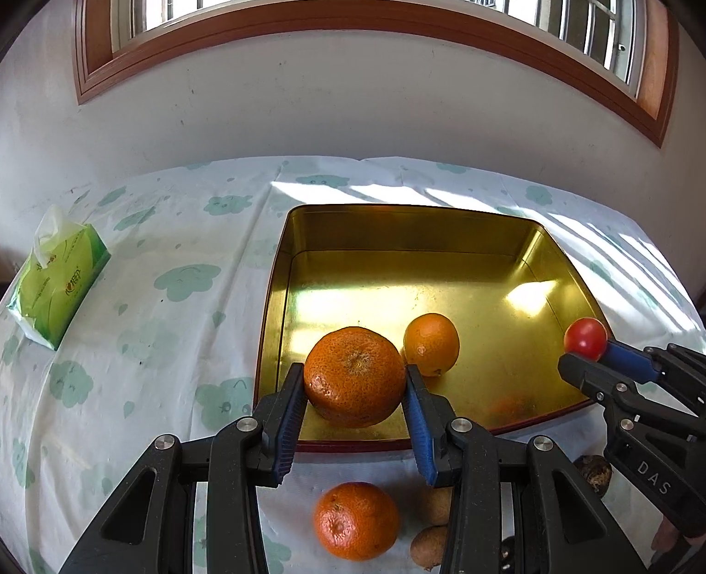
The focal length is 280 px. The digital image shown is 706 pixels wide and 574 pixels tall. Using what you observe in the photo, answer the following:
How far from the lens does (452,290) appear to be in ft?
0.745

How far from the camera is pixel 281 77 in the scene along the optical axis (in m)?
0.405

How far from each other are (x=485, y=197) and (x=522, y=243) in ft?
0.445

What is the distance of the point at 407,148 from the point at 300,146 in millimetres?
211

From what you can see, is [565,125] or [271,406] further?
[565,125]

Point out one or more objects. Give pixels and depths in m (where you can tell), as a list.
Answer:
- gold-lined red toffee tin [412,232]: 0.239 m
- green tissue pack [57,287]
- large mandarin [354,375]: 0.096 m
- tomato [584,338]: 0.120 m

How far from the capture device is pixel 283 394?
9.1 centimetres

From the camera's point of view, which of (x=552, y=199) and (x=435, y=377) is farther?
(x=552, y=199)

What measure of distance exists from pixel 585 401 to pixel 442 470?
0.119 metres

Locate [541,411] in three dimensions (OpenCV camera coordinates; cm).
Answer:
(13.4, 8.7, 15.4)

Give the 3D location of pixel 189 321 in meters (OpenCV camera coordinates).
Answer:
(-0.128, 0.026, 0.194)

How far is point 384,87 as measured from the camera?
1.384 feet

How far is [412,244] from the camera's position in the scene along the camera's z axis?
248 millimetres

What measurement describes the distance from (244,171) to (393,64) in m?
0.325

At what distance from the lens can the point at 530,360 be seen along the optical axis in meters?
0.183

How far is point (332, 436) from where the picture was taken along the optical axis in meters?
0.147

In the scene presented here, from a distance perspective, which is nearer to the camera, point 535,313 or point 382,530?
point 382,530

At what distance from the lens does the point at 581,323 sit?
0.415 feet
